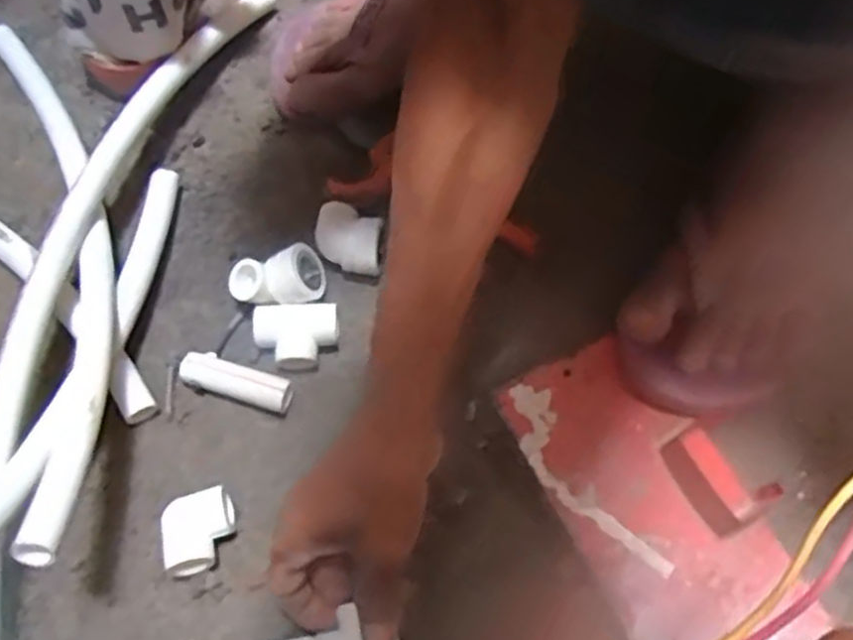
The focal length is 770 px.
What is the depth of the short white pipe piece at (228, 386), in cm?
49.3
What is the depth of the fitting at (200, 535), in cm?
45.2
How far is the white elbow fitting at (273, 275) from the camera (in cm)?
52.0
